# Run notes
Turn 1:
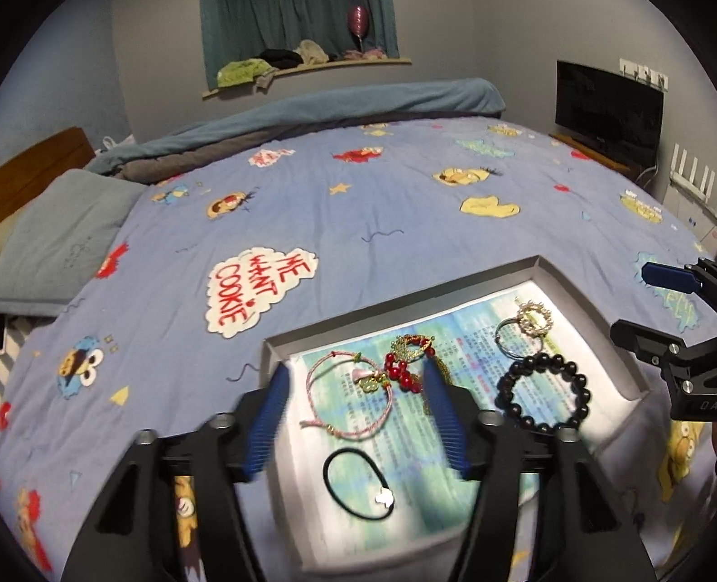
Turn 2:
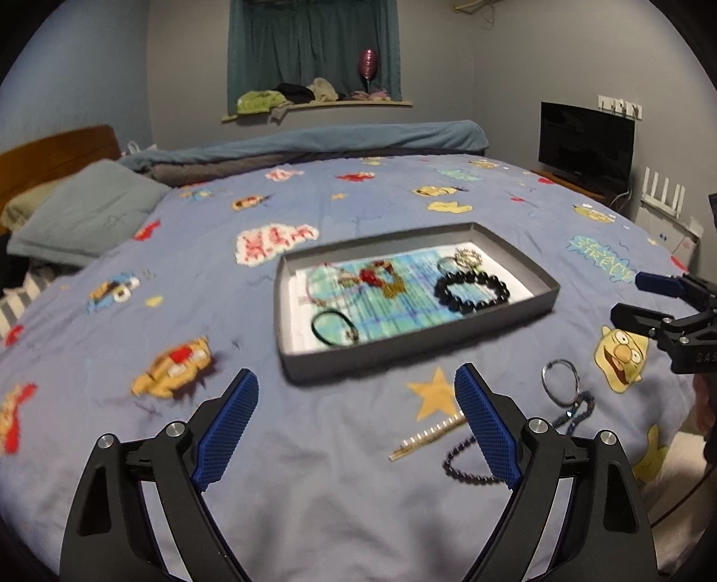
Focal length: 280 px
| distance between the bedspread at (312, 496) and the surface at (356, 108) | 2.528m |
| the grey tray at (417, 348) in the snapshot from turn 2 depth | 0.233m |
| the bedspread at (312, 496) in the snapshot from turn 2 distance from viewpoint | 0.148m |
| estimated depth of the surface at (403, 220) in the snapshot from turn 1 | 0.400m |
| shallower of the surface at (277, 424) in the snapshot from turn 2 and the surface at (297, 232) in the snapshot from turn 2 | The surface at (277, 424) in the snapshot from turn 2 |
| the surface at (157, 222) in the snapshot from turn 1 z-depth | 0.528m |
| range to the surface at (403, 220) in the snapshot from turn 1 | 0.400m |
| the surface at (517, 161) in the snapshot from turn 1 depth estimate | 0.550m |
